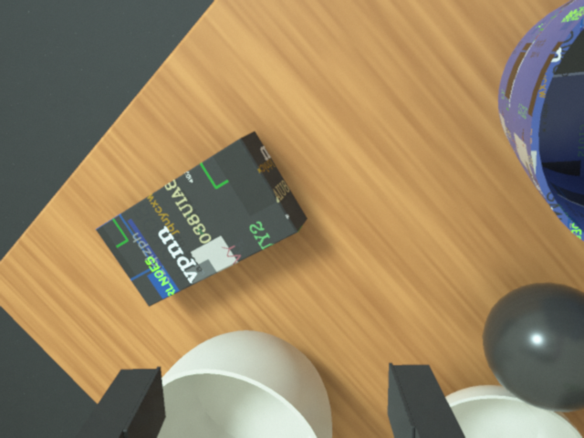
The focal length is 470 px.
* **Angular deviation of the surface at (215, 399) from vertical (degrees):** 90 degrees
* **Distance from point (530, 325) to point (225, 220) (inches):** 6 inches
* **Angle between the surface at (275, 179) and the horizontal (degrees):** 90 degrees
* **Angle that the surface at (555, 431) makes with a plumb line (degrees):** 46 degrees
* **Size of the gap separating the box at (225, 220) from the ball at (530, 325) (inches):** 4 inches
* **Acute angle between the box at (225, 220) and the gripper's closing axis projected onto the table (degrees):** 30 degrees
